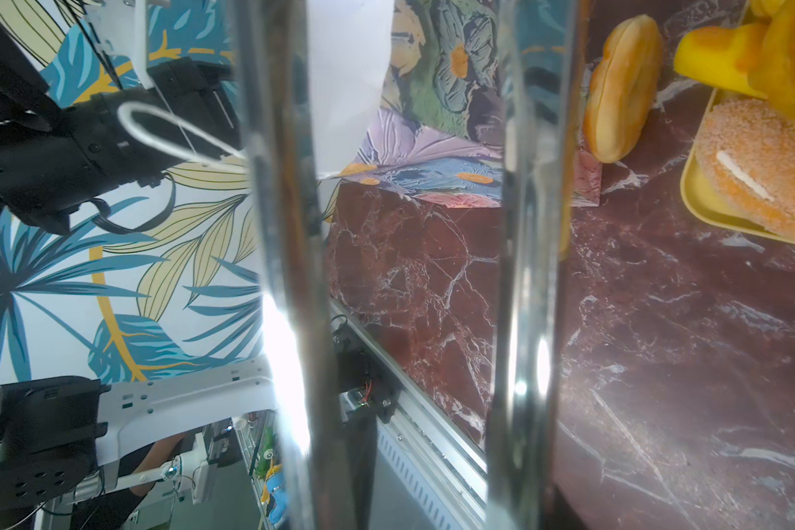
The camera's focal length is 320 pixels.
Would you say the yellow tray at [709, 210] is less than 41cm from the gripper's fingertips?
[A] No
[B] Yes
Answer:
[B]
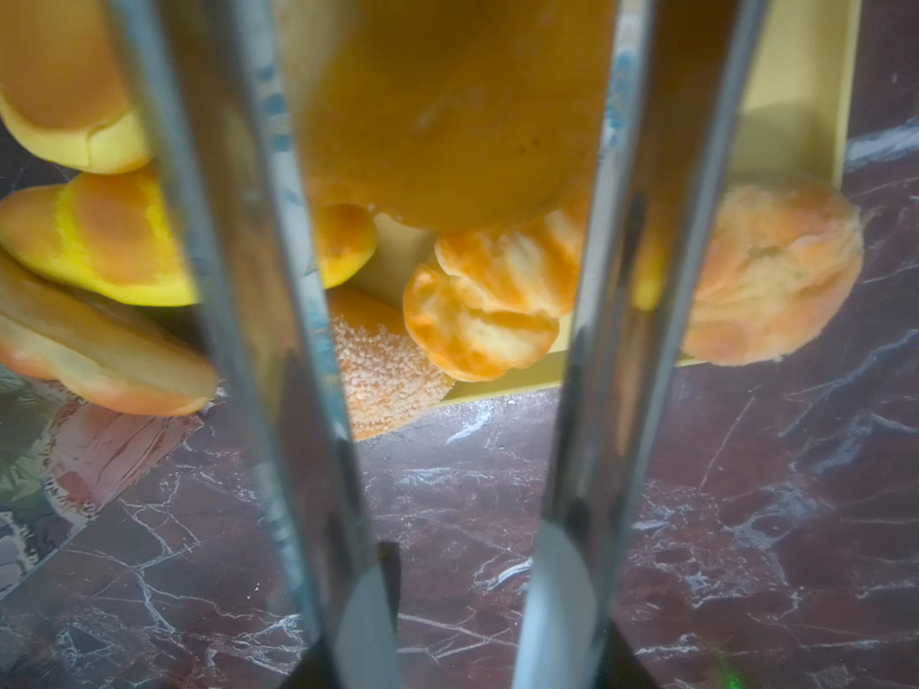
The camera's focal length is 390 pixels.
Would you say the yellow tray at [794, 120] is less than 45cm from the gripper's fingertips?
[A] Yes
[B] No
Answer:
[A]
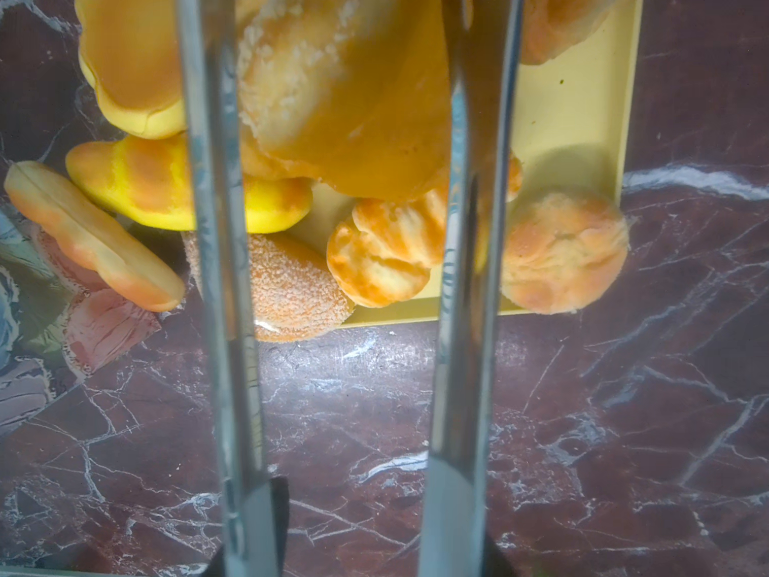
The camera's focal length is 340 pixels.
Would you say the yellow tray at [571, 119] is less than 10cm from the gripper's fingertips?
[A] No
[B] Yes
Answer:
[A]
